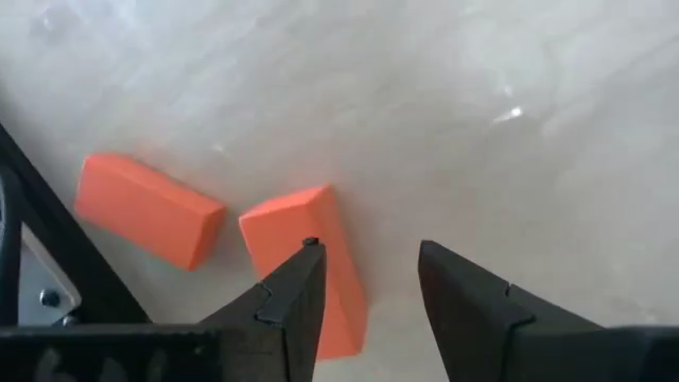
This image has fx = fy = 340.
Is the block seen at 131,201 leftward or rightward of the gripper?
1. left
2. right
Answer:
1.
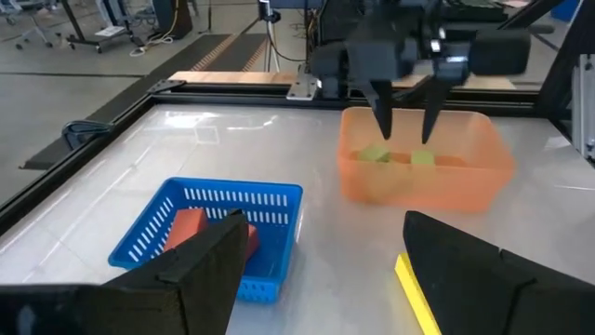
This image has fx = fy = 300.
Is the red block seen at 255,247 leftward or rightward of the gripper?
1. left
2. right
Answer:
1.
